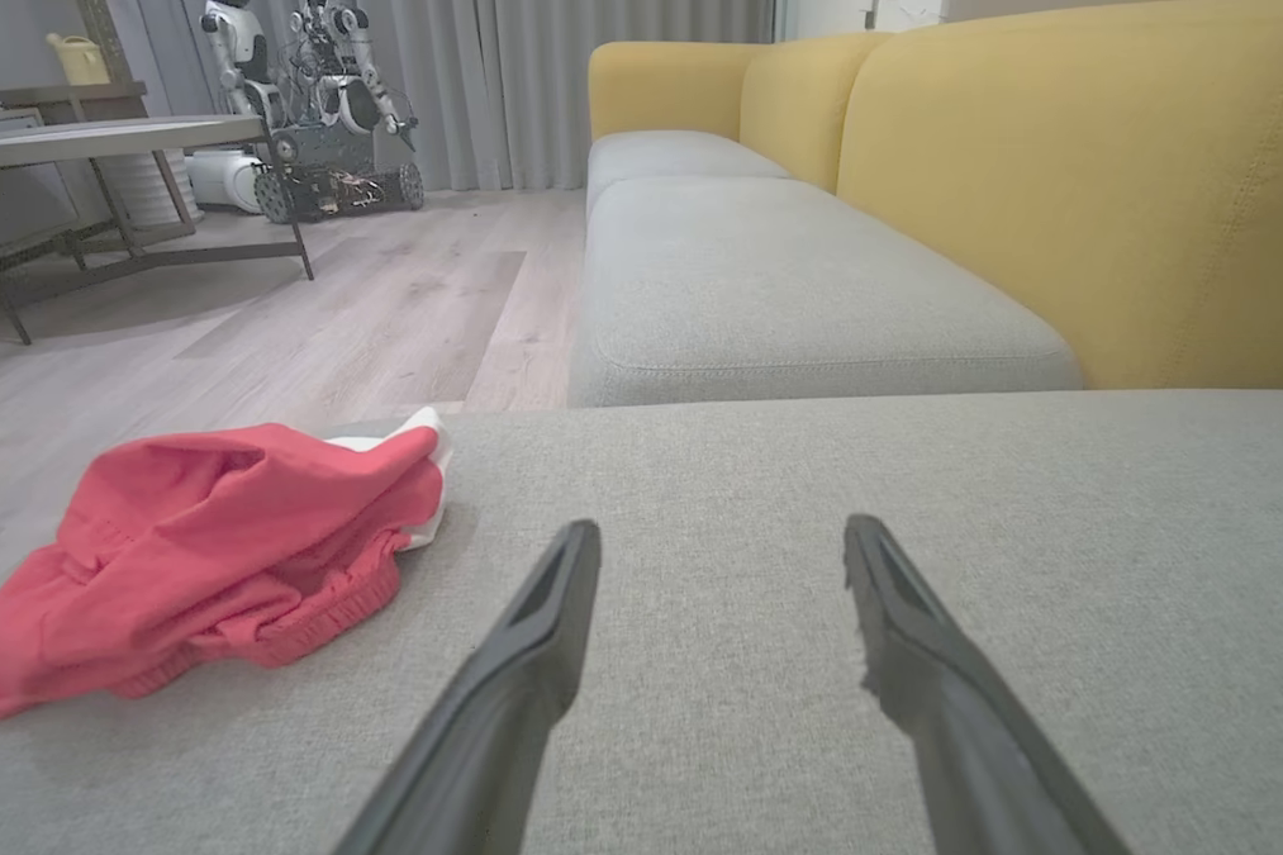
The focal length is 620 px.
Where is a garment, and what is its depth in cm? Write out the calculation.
Pixel: (237, 530)
Opposite edges: (183, 435), (217, 658)
Size in pixels = √((217 − 183)² + (658 − 435)²) = 226 px
Physical size ≈ 9.0 cm
Depth = focal length × physical size / size in pixels = 620 × 9.0 / 226 = 24.7 cm
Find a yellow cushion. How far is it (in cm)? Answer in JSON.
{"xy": [1188, 162], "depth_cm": 59.0}
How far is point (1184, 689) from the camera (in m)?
0.239
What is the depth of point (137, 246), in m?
2.060
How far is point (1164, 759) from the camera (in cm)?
21.7
